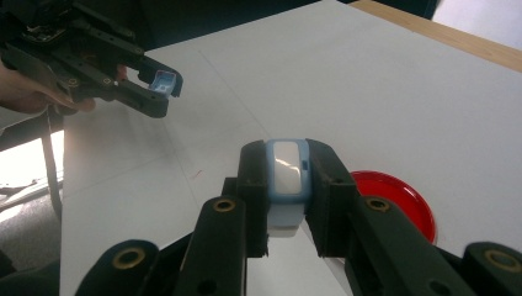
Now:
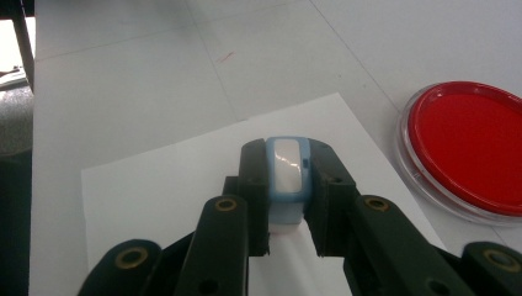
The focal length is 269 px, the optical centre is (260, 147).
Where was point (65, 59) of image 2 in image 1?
[84, 193]
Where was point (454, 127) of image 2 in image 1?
hidden
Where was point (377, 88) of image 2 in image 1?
hidden
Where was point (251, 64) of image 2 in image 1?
[215, 176]
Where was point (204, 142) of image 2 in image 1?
hidden
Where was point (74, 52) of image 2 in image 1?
[90, 186]
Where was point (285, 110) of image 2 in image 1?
hidden
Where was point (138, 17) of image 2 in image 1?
[135, 152]
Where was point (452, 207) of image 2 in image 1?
hidden
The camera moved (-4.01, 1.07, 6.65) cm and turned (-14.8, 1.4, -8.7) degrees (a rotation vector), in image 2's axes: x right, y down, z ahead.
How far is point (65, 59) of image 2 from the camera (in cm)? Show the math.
In image 1: (84, 193)
Lens distortion: small
With the camera's turn undone = (84, 193) rotated by (14.8, -1.4, 8.7) degrees = (74, 95)
Disparity in y = 95 - 59 = 36 px
Pixels from centre = 95 - 147 = -52 px
Depth = (focal length · move down - pixels from centre · move ahead) / disparity = (269 · 1.07 - (-52) · 6.65) / 36 = (287.83 - (-345.8)) / 36 = 633.63 / 36 = 17.6 cm
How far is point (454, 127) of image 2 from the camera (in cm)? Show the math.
In image 1: hidden, so can't triangulate
Depth ≈ 13.9 cm
